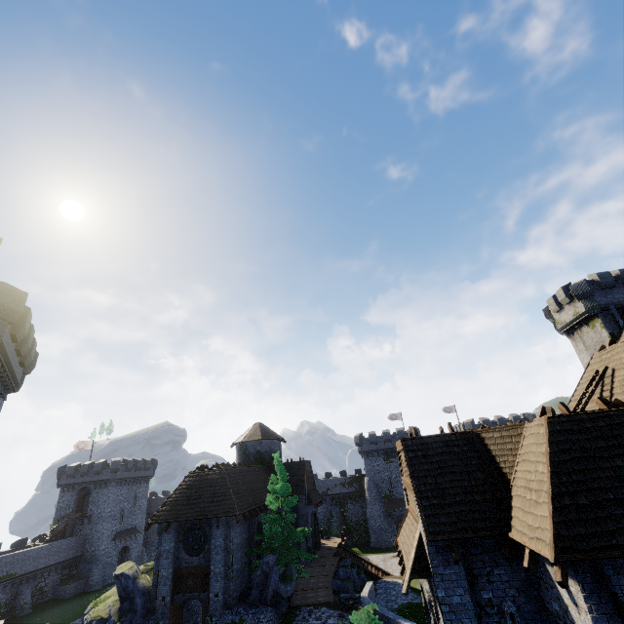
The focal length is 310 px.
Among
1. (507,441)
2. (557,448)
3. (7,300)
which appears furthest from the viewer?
(7,300)

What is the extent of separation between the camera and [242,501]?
2434 cm

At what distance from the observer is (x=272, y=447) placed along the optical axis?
1453 inches

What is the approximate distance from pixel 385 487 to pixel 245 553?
37.3 metres

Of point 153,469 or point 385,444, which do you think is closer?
point 385,444

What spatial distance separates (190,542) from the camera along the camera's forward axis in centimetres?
2288

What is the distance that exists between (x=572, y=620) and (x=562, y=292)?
3665cm

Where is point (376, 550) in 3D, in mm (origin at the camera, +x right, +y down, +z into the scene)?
(10098, 37129, 48594)

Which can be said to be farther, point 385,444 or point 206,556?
point 385,444

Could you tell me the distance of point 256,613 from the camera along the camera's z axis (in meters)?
19.9

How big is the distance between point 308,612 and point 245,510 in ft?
24.3

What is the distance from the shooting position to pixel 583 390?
48.2 feet

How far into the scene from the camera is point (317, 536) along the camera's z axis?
35156mm

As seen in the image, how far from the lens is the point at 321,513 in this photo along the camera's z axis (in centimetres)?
5675

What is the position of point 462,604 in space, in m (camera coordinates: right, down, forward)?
(4.69, 9.10, 9.72)

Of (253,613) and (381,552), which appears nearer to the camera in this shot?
(253,613)

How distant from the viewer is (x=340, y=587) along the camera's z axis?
24969 mm

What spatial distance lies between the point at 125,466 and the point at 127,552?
13.9m

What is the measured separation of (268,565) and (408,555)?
46.9 ft

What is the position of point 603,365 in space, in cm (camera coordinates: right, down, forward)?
(1406, 257, 1507)

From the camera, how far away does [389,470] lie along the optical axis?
55.0m

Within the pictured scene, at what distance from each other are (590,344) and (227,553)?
133 feet

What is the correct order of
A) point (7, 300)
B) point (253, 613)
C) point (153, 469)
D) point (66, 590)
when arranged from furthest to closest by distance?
point (153, 469), point (66, 590), point (253, 613), point (7, 300)
